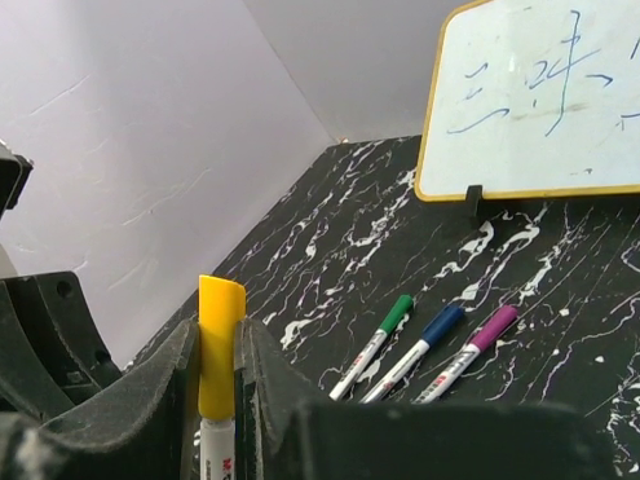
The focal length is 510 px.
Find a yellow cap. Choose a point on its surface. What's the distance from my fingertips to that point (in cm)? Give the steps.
Where the fingertips would meet: at (218, 328), depth: about 14.9 cm
Yellow cap: at (221, 295), depth: about 14.5 cm
Forward = object depth - fingertip depth = 14.5 - 14.9 = -0.4 cm
Right of the fingertips: about 0.1 cm
Down from the fingertips: about -1.0 cm
Distance = sqrt(forward^2 + right^2 + down^2) = sqrt((-0.4)^2 + 0.1^2 + (-1.0)^2) = 1.1 cm
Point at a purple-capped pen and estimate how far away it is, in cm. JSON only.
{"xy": [506, 317], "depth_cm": 38.2}
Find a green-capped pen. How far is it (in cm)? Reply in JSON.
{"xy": [402, 305], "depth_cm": 45.8}
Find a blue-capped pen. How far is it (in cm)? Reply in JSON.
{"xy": [450, 315], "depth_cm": 41.4}
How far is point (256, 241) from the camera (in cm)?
76.5
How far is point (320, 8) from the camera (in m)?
0.694
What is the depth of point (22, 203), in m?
0.665
